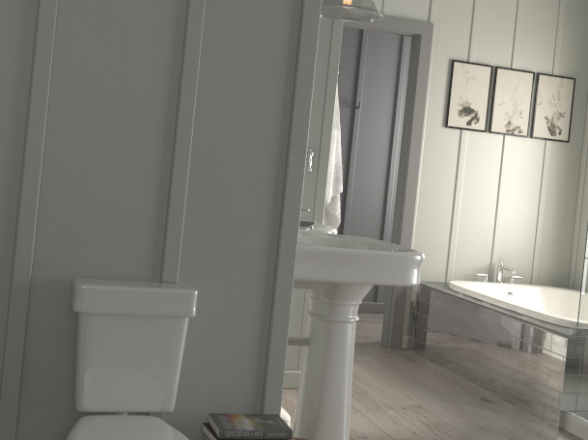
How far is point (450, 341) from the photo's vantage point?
527cm

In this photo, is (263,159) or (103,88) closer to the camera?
(103,88)

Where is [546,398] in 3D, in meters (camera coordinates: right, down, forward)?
(1.27, 0.89, 4.34)

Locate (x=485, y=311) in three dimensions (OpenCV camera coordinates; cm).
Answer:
(109, 52, 492)

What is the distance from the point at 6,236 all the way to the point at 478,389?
10.8 ft

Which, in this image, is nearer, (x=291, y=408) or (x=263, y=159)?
(x=263, y=159)

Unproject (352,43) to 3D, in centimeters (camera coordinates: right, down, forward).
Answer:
(48, -144, 690)

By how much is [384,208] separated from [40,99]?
5.07 m

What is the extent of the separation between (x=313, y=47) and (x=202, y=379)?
40.2 inches

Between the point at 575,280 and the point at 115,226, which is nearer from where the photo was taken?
the point at 115,226

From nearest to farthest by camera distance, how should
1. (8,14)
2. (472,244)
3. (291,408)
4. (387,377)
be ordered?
1. (8,14)
2. (291,408)
3. (387,377)
4. (472,244)

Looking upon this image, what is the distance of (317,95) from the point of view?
438cm

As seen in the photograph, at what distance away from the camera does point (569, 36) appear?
19.8 feet

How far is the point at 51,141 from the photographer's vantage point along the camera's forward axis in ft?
7.53

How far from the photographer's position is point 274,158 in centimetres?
250

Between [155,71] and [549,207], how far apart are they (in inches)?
171

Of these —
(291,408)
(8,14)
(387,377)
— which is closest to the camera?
(8,14)

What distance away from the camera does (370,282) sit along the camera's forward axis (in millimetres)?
2800

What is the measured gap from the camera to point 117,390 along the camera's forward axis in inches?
90.7

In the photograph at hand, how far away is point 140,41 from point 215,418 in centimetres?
107

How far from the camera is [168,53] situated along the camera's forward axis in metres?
2.37

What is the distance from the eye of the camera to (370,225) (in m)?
7.09

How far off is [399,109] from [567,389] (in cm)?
336
